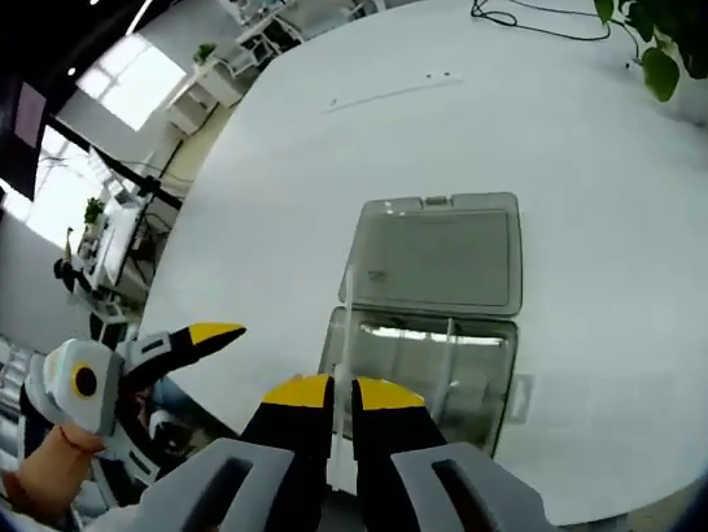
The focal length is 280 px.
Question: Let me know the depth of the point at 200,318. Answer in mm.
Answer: Roughly 422 millimeters from the viewpoint.

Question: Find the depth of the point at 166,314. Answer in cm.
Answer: About 49.4 centimeters from the camera.

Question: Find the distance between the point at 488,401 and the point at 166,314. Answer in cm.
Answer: Just about 60.3 centimeters.

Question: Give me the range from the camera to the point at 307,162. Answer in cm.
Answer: That's 43.2 centimeters.

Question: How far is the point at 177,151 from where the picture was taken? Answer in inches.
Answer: 148.7 inches or so.

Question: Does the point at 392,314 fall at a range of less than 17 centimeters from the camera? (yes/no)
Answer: No.

